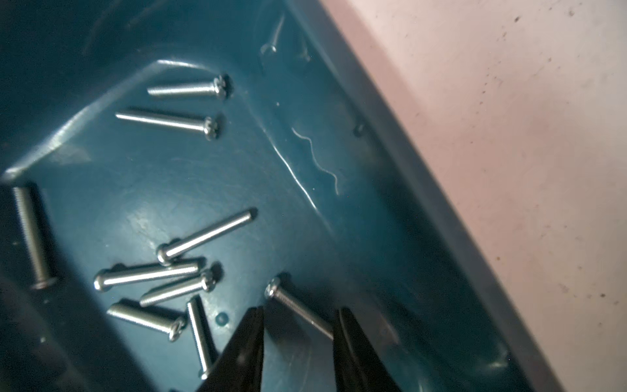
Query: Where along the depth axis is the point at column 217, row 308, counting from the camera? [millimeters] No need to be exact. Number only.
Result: 103
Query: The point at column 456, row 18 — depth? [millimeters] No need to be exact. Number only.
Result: 108
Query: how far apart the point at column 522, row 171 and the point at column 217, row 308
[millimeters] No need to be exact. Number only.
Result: 164
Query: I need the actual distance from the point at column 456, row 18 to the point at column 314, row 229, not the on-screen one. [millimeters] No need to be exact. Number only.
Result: 119
